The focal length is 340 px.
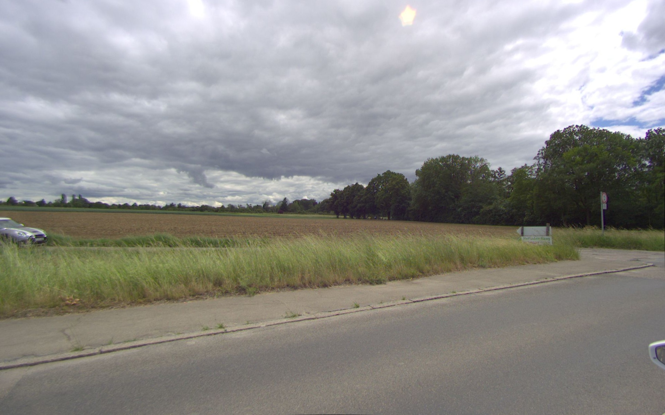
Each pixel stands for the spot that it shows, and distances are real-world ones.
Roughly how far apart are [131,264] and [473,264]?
339 inches

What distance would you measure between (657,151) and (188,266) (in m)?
98.3

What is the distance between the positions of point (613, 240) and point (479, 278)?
1611 centimetres

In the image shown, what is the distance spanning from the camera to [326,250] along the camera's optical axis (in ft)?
26.2

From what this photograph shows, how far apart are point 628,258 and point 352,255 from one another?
11.3 metres

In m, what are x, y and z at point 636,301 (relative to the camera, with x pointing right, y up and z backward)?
(5.37, -1.58, -6.09)

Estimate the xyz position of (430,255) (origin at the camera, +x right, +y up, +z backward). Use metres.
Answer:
(2.67, -1.21, -9.49)

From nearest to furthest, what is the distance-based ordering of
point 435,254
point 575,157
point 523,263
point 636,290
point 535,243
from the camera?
point 636,290 → point 435,254 → point 523,263 → point 535,243 → point 575,157

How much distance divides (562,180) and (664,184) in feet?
54.4

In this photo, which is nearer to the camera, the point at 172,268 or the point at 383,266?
the point at 172,268

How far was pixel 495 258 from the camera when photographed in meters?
10.6

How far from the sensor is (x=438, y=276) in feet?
27.2

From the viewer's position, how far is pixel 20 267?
5430mm

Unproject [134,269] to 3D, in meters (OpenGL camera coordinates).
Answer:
(-3.76, -1.07, -6.39)

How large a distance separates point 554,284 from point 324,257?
205 inches

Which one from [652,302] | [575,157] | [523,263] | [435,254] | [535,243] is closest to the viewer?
[652,302]

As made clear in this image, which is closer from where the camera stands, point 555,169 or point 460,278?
point 460,278

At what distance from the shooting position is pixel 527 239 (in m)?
12.6

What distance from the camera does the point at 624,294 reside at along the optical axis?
6549 millimetres

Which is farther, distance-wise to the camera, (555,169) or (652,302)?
(555,169)

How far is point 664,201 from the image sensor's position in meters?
72.6

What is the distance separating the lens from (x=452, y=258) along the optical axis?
31.9 feet

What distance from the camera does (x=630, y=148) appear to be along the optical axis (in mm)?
76914
